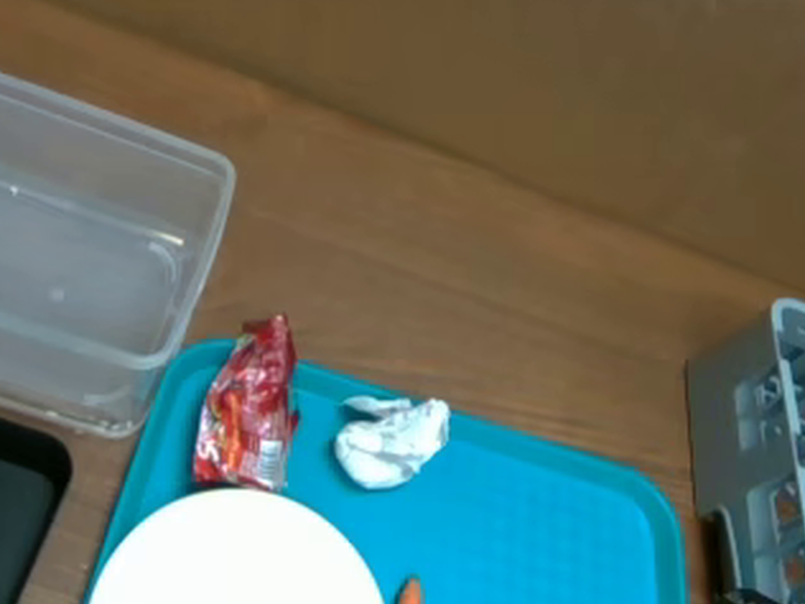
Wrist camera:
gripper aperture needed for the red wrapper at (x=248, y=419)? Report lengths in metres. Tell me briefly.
The red wrapper at (x=248, y=419) has a width of 0.057 m.
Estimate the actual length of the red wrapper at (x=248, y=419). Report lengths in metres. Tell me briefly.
The real-world length of the red wrapper at (x=248, y=419) comes to approximately 0.114 m.
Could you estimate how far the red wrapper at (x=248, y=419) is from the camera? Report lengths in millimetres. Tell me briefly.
The red wrapper at (x=248, y=419) sits 570 mm from the camera.
